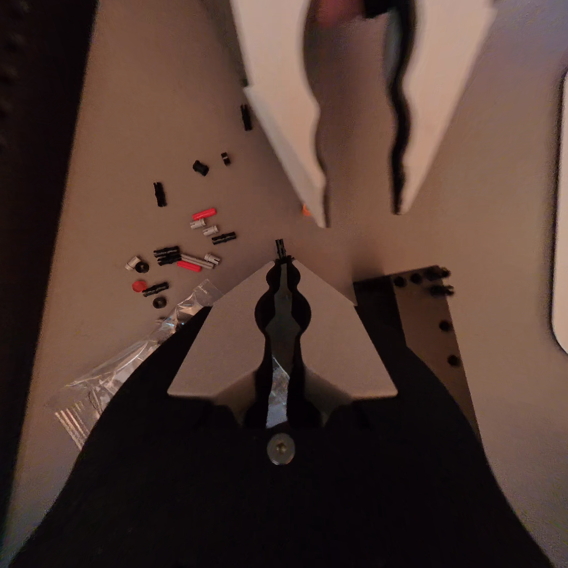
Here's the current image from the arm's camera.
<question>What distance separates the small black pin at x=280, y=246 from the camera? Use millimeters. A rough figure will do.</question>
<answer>about 163 mm</answer>
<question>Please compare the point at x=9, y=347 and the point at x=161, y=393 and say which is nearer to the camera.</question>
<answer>the point at x=161, y=393</answer>
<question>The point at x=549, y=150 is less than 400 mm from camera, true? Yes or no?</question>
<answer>yes</answer>
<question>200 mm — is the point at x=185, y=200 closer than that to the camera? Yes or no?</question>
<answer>yes</answer>
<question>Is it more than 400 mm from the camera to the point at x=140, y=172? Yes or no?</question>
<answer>no</answer>
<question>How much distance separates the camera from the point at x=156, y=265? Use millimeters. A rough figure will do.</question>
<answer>about 166 mm</answer>
